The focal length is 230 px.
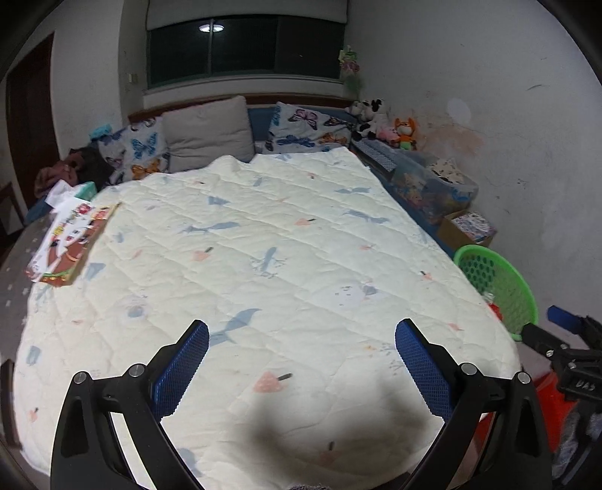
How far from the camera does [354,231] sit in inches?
15.10

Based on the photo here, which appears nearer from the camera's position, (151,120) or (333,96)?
(151,120)

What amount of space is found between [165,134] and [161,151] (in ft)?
0.393

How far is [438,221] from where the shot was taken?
0.963 meters

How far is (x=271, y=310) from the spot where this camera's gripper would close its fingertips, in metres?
0.137

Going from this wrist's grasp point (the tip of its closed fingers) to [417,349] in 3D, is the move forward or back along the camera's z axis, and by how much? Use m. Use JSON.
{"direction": "back", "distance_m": 0.047}

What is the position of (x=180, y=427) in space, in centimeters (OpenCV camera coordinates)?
(-11.1, 15.9, 14.9)

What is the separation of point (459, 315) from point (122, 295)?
0.475m

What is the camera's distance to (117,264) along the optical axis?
0.292 m

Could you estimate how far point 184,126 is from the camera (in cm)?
120.9

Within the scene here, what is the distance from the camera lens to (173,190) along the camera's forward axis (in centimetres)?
46.0

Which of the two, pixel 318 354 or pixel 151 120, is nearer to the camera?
pixel 318 354

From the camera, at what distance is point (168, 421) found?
151 mm

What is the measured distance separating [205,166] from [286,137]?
0.570m

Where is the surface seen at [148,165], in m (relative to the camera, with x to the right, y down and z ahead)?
(-1.012, -0.607, 1.213)

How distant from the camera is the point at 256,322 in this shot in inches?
9.76

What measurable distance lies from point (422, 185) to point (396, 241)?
80.1 centimetres

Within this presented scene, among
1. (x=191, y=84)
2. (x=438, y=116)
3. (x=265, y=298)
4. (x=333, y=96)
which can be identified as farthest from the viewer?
(x=333, y=96)

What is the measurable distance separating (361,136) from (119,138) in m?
1.747

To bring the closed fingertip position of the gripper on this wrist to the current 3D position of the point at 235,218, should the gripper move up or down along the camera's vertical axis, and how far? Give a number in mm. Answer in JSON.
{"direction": "up", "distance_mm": 101}

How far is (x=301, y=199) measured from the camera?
0.452 meters

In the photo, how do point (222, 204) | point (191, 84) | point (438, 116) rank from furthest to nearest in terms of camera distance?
point (191, 84) > point (438, 116) > point (222, 204)

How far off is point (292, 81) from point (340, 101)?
558mm

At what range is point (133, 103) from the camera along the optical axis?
50.87 inches

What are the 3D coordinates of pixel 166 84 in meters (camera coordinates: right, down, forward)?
(-1.309, -1.680, 1.513)

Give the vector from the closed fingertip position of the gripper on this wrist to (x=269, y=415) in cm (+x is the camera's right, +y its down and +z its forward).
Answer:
(-2.8, 10.9, 4.3)

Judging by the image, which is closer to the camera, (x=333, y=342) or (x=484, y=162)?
(x=333, y=342)
